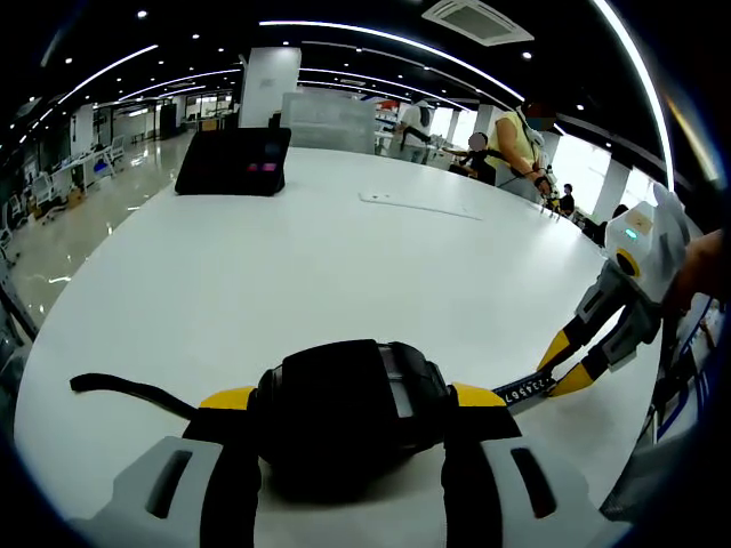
Query: How far off is the case at pixel (x=347, y=401) from pixel (x=448, y=324), in inches? No need to be exact.
Result: 7 in
Query: How far is it from pixel (x=318, y=303) over to the blade at pixel (x=525, y=392), in inches? No need to be exact.
Result: 8 in
Query: what is distance between pixel (x=209, y=360) and pixel (x=408, y=89)
I need it in inches. No need to be exact.
Result: 298 in
Query: Compare the depth of the blade at pixel (x=525, y=392) and the case at pixel (x=347, y=401); which is closer to the camera?
Result: The case
Query: how far between pixel (x=460, y=187) and pixel (x=330, y=146)
I need it in inches. No need to be exact.
Result: 24 in
Query: Can you tell if pixel (x=448, y=324) is more than 4 in away from the camera?
Result: Yes
